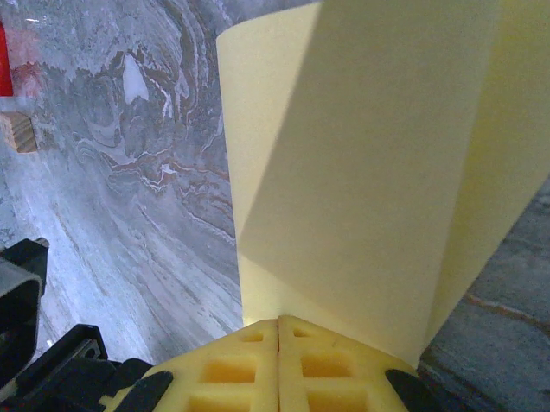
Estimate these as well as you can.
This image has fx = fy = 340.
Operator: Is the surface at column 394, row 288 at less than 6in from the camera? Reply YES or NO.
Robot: YES.
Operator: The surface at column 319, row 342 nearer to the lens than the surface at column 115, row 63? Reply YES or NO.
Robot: YES.
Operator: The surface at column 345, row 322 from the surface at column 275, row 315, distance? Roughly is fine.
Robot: Roughly 1in.
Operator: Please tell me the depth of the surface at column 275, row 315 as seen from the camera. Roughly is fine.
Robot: Roughly 4in.
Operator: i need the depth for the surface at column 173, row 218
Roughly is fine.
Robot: Roughly 5in.
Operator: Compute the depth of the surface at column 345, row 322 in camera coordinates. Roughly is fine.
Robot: Roughly 3in.
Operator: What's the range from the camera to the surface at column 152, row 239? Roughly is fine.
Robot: Roughly 6in.
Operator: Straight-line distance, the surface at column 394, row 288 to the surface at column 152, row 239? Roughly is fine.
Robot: Roughly 5in.
